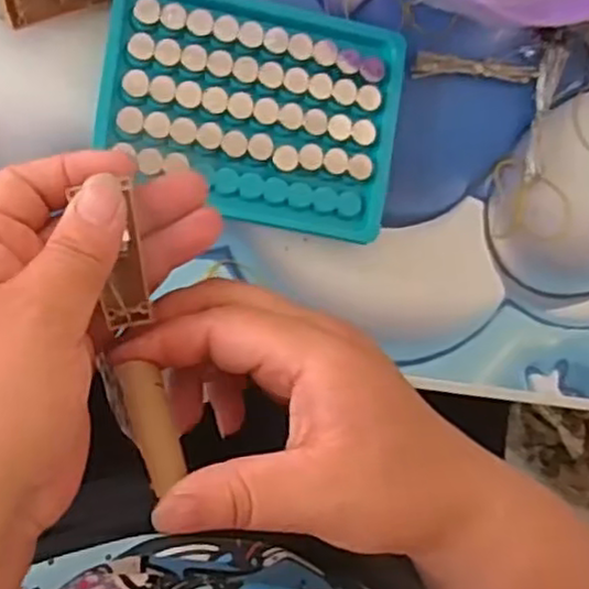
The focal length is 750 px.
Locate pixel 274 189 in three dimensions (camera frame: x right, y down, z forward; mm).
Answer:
(-11, -47, 344)

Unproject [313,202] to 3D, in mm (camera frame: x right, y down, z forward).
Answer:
(6, -41, 349)

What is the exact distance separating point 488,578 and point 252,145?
0.193 metres

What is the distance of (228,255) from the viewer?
0.345 m

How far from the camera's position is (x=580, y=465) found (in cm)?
69.0

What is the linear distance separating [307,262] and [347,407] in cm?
12.4

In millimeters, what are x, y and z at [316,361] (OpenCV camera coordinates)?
(6, 22, 248)

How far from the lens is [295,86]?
1.115 ft

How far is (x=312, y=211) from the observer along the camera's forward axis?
13.73 inches

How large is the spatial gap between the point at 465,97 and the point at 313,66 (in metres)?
0.084

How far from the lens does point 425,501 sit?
0.252 metres

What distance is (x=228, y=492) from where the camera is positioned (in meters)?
0.233

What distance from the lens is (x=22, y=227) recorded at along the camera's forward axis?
0.761ft

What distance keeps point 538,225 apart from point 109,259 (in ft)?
0.800

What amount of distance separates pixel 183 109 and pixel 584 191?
0.209 meters

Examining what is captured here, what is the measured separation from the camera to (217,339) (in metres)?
0.255

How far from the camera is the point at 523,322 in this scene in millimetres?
394
